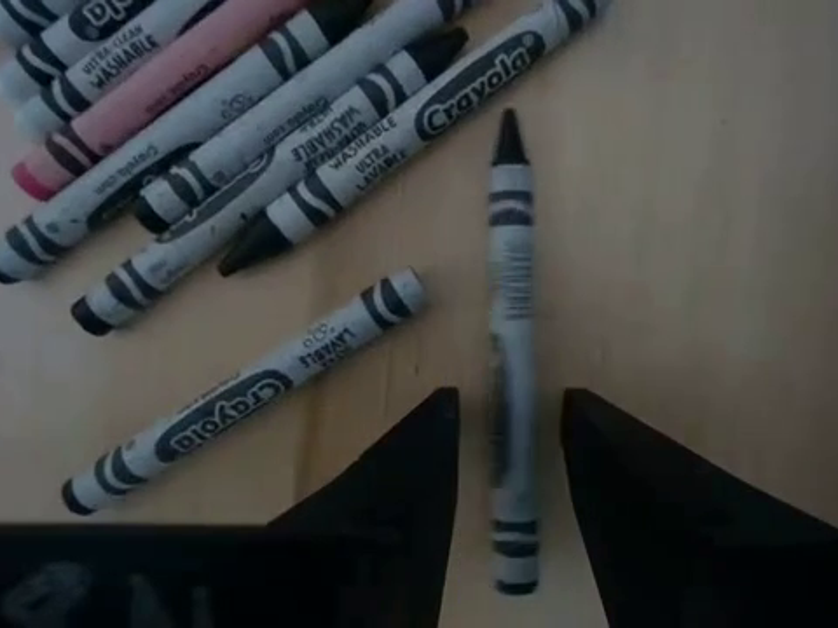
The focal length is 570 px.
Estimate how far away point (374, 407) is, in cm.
10.9
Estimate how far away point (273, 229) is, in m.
0.104
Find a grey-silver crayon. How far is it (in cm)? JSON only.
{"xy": [89, 203], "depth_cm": 10.6}
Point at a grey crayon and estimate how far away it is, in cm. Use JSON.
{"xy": [393, 299], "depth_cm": 10.5}
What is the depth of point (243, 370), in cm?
10.7
